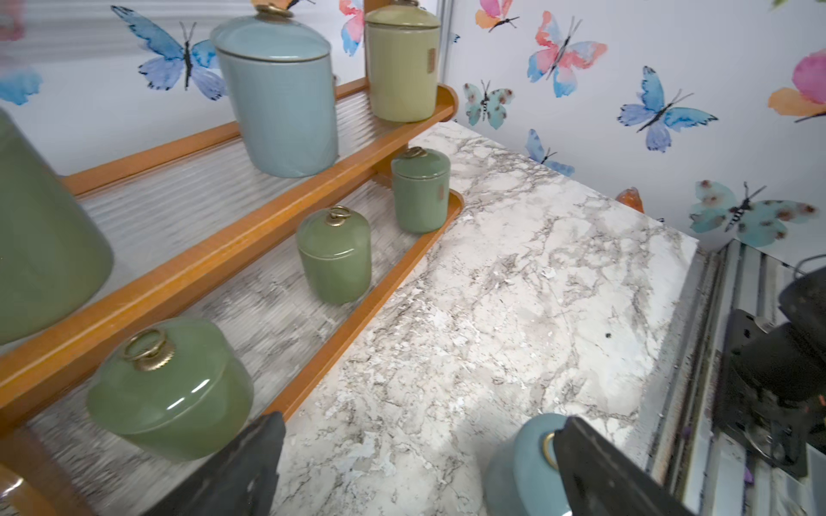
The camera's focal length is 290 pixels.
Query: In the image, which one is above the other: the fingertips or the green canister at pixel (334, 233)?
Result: the green canister at pixel (334, 233)
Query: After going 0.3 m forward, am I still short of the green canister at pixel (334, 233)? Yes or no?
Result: no
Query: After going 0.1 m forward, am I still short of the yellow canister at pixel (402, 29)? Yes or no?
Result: yes
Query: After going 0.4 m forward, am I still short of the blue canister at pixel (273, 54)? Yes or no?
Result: no
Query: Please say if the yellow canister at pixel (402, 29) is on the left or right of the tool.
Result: left
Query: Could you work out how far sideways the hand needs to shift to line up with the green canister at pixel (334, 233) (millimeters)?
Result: left 82 mm
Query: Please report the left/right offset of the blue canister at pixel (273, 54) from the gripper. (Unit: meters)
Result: left 0.093 m
